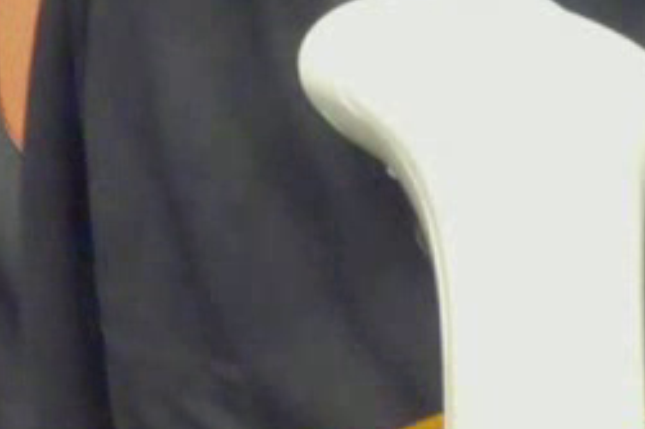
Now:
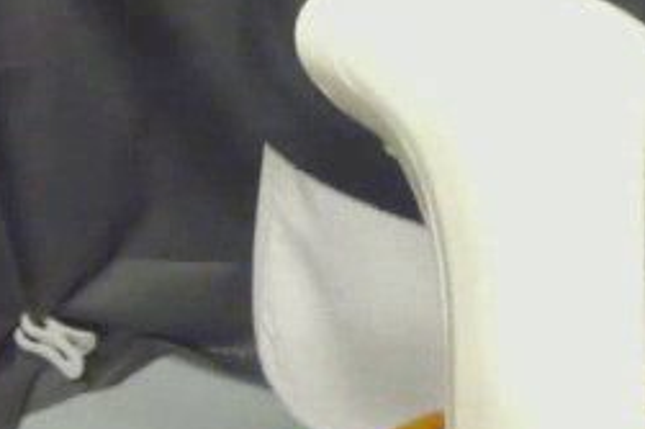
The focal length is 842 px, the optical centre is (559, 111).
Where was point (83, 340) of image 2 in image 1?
out of view
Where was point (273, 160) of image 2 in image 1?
out of view
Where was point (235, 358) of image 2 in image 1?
out of view
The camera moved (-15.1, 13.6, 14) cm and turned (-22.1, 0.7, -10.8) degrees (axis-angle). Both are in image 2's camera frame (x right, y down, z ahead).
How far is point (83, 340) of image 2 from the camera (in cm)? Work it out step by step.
In image 1: out of view, so can't triangulate
Depth by eye ~ 115.7 cm
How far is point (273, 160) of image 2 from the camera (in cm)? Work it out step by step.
In image 1: out of view, so can't triangulate
Depth by eye ~ 28.7 cm
